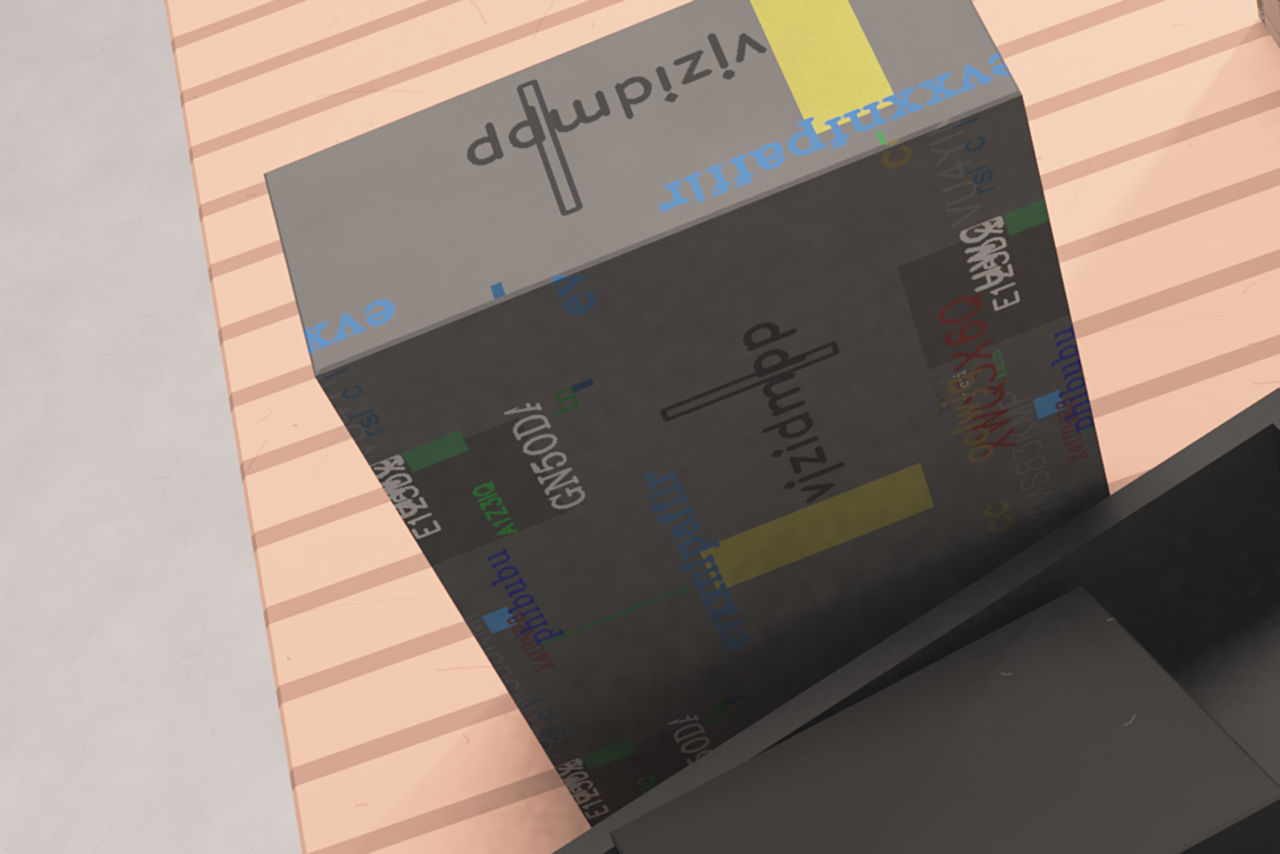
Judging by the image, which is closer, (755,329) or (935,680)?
(755,329)

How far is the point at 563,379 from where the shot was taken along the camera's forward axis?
23.10 inches

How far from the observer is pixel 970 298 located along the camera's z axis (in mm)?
604

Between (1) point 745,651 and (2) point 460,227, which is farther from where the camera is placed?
(1) point 745,651

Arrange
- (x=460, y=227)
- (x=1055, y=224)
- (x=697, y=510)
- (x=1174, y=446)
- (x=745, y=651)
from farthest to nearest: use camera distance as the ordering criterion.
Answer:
(x=1055, y=224), (x=1174, y=446), (x=745, y=651), (x=697, y=510), (x=460, y=227)

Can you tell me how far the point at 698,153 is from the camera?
57.1 cm

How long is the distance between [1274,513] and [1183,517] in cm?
3.6

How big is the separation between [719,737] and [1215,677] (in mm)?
136

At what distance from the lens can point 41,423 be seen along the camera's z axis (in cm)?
207.3

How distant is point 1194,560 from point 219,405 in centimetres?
142.4

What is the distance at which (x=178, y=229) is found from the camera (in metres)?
2.160

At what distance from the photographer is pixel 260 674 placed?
1871 mm

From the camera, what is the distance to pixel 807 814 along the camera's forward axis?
0.622 meters

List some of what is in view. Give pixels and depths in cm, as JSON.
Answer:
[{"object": "box", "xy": [701, 357], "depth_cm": 59.4}]

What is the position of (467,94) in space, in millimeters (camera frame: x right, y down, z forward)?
(-40, -77, 601)

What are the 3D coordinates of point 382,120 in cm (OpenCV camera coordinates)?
(-9.2, -10.9, 92.7)

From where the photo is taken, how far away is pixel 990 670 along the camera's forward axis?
64.2 centimetres

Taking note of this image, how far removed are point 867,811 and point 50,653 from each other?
1.410 m
